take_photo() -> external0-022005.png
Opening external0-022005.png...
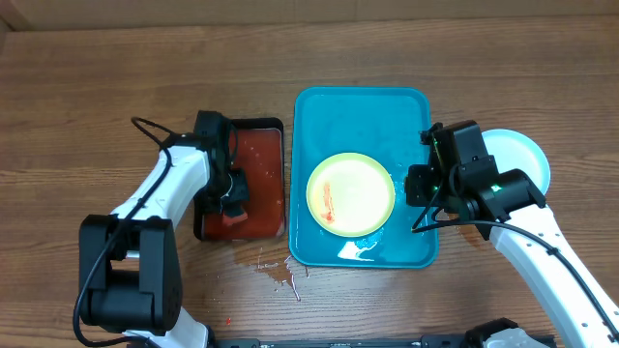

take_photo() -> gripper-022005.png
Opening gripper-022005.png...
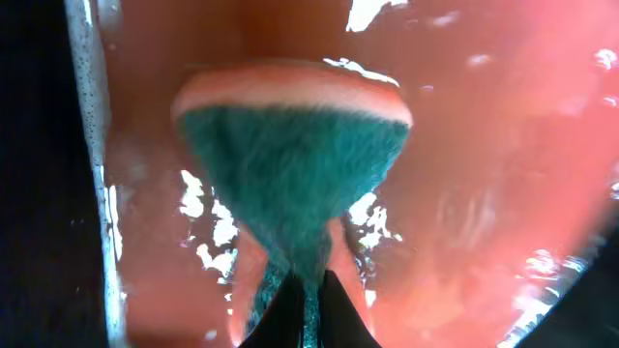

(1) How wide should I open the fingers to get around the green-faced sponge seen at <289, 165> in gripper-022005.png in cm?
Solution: 5.9 cm
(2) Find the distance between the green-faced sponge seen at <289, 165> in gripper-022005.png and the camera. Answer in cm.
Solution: 8.8 cm
